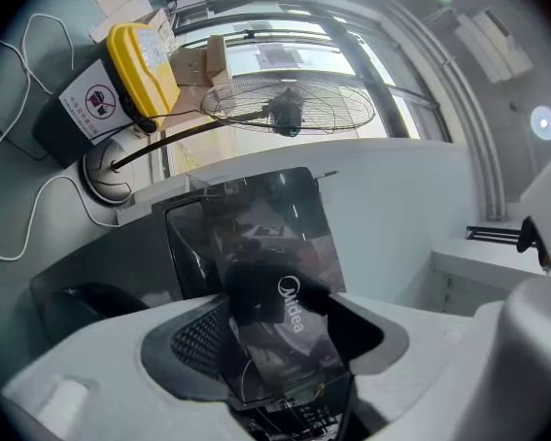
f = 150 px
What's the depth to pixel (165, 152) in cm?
112.6 centimetres
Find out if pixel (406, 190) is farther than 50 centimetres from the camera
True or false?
True
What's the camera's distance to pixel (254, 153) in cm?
84.6 centimetres
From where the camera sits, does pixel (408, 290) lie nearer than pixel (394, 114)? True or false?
True
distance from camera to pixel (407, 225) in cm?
102.0 centimetres
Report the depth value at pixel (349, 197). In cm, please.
94.1 centimetres
